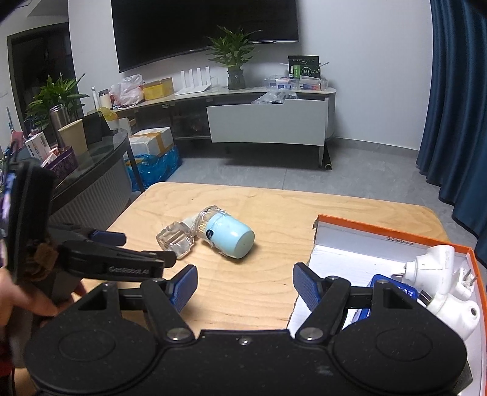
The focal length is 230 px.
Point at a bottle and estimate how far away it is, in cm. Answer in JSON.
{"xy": [176, 241], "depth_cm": 29.2}
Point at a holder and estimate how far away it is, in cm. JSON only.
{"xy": [227, 235], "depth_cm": 26.8}
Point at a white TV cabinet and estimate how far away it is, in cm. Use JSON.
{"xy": [268, 122], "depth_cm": 105.6}
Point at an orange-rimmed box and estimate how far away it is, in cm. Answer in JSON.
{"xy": [365, 241], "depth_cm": 25.2}
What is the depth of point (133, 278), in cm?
16.9
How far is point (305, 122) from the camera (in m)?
1.009
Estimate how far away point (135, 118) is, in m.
1.316
